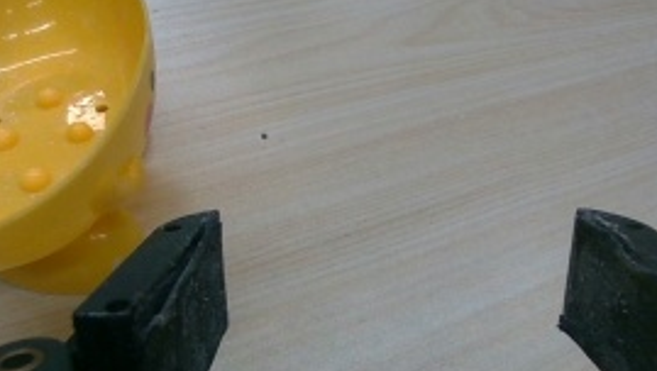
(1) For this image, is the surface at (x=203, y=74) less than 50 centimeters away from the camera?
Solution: yes
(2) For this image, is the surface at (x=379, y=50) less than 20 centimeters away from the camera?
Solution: no
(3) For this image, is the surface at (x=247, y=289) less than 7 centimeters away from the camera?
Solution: no
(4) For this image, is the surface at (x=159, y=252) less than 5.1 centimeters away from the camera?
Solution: no
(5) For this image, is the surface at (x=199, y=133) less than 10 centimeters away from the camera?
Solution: no
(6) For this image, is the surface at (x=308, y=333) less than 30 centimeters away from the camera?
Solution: yes
